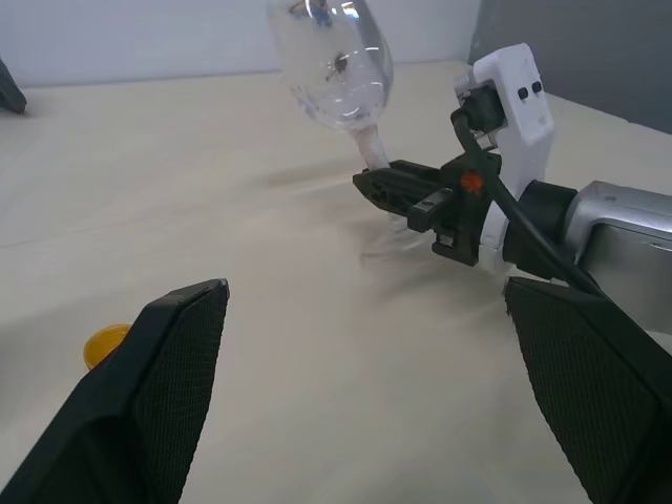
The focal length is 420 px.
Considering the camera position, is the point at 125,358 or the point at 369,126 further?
the point at 369,126

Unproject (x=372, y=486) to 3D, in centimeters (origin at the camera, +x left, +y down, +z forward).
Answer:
(-1.7, 10.6, 18.7)

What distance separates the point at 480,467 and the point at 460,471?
0.034 ft

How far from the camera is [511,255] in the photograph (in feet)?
0.75

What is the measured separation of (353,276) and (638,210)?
0.17m

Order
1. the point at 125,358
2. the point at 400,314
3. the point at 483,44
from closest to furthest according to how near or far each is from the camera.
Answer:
the point at 125,358
the point at 400,314
the point at 483,44

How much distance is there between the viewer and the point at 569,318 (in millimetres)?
76

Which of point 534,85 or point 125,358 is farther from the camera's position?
point 534,85

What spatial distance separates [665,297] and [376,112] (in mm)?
185

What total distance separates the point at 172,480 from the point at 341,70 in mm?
240

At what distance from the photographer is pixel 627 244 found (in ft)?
0.63

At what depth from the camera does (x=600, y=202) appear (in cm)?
20.0

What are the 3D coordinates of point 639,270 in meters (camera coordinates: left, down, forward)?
(-0.143, 0.007, 0.192)

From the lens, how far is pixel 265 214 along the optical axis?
1.162 feet

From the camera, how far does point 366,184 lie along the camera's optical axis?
294 mm

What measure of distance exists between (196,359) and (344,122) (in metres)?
0.22

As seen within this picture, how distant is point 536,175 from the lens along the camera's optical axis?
0.756 feet

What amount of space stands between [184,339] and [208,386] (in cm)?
2.0

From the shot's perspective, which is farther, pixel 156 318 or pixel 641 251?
pixel 641 251

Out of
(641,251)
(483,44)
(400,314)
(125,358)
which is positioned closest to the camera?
(125,358)

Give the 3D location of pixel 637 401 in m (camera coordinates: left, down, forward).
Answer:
(-0.045, 0.022, 0.060)

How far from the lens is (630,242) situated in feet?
0.62

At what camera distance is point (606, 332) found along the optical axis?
69 mm
